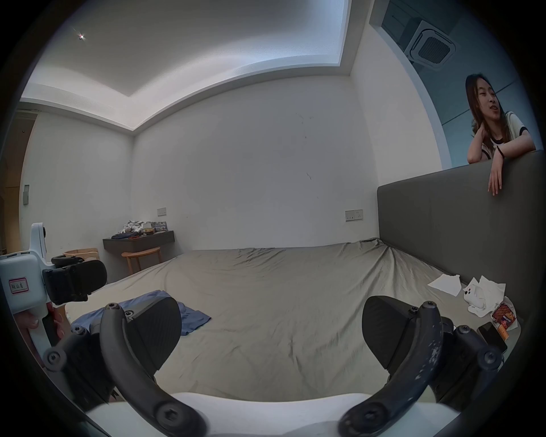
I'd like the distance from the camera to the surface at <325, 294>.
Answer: About 629 mm from the camera.
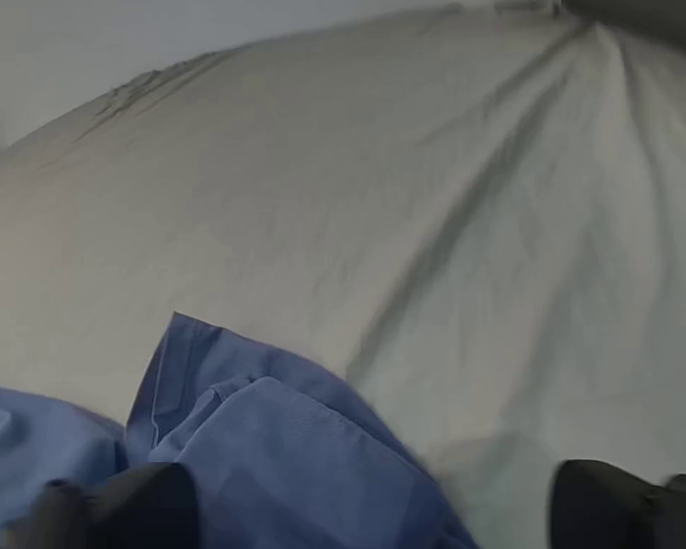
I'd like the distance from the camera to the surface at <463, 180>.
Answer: About 290 mm from the camera.
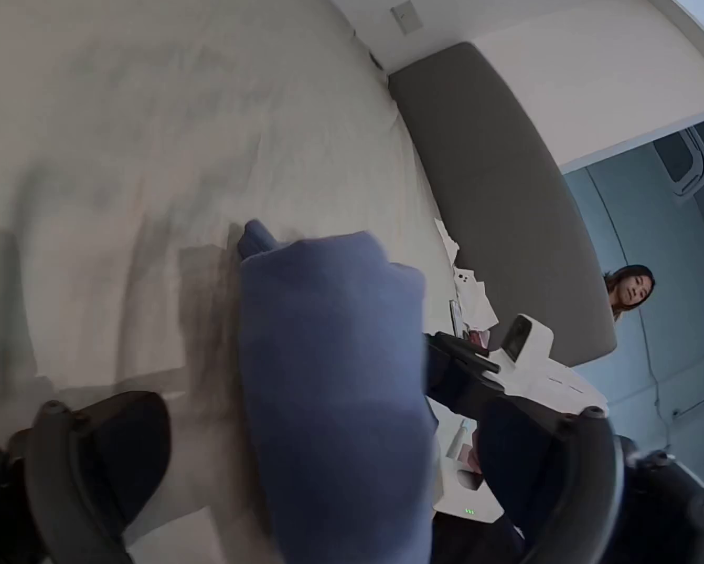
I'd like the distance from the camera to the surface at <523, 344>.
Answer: About 229 mm from the camera.
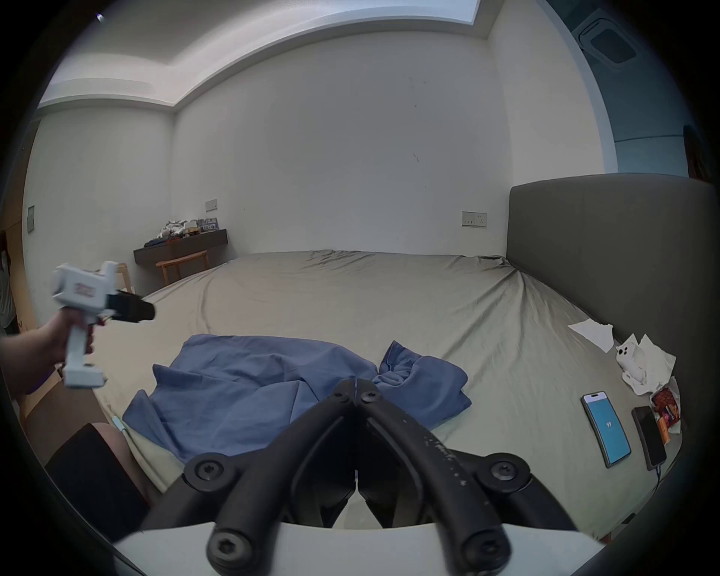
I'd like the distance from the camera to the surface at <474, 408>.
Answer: About 275 mm from the camera.
